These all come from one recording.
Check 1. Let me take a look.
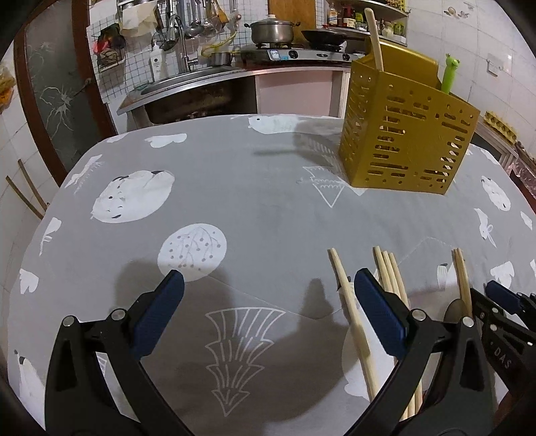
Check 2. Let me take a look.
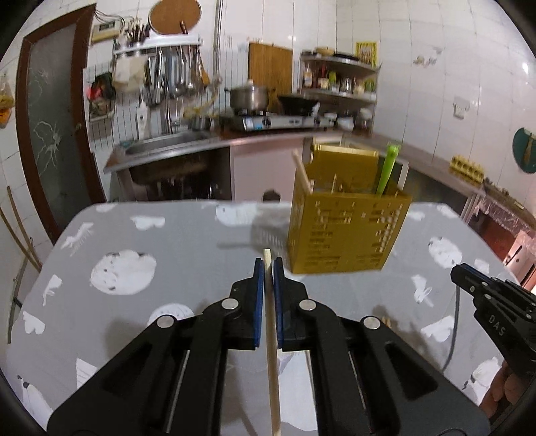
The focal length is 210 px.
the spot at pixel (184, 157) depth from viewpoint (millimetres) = 942
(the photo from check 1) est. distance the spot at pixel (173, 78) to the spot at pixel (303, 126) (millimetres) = 1041
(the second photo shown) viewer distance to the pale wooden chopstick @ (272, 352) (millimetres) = 99
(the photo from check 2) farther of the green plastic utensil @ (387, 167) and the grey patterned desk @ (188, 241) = grey patterned desk
